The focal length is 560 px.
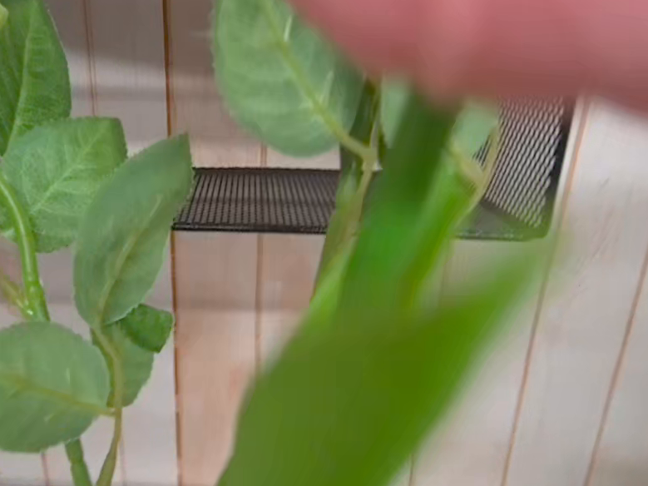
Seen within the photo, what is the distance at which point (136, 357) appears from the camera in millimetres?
170

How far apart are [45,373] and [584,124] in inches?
15.12

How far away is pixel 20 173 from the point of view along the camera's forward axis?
15.3 centimetres

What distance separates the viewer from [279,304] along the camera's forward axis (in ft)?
1.368

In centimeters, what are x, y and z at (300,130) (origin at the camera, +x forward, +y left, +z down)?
(13.2, 0.7, -2.4)

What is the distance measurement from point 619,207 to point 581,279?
0.171ft

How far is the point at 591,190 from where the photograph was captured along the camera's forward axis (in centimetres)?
43.2

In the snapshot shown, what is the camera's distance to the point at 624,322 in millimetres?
469

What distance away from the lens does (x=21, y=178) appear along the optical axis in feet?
0.500

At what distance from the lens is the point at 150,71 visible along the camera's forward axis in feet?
1.193

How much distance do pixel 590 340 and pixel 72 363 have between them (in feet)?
1.391

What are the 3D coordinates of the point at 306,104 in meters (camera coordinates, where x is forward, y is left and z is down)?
(0.130, 0.005, -0.029)

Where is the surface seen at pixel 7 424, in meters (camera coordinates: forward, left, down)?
(0.130, 0.082, 0.044)

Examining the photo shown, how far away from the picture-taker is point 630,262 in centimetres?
45.4

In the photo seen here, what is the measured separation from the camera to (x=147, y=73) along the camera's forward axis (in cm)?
36.4
